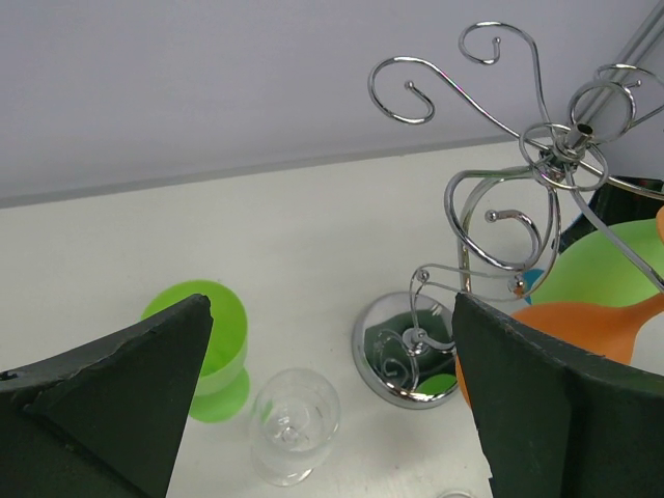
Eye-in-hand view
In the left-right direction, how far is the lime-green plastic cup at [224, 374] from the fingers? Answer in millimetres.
84 mm left
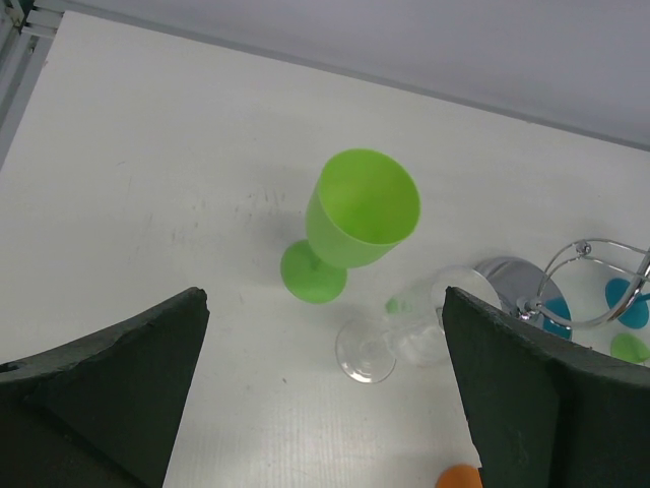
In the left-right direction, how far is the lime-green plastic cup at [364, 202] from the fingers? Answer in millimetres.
32 mm right
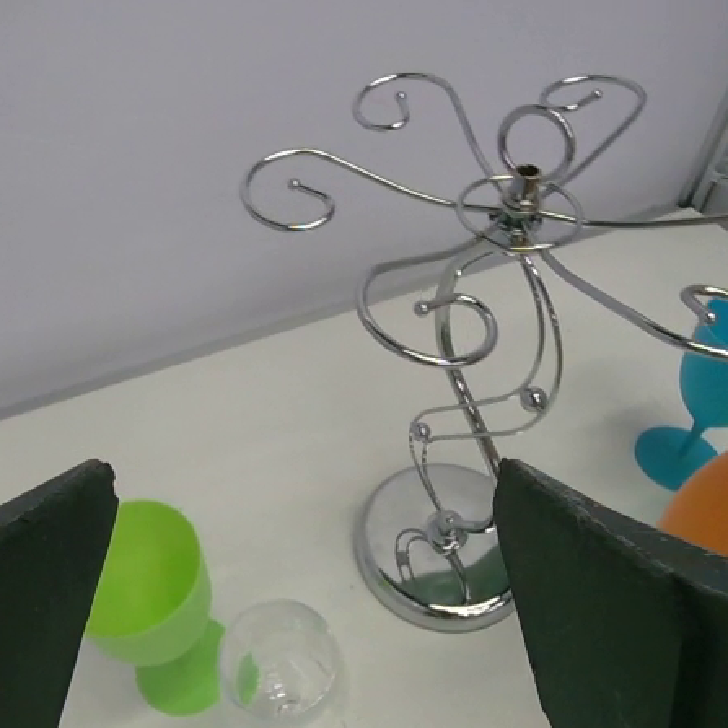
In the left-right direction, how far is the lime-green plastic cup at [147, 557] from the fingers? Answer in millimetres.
104 mm left
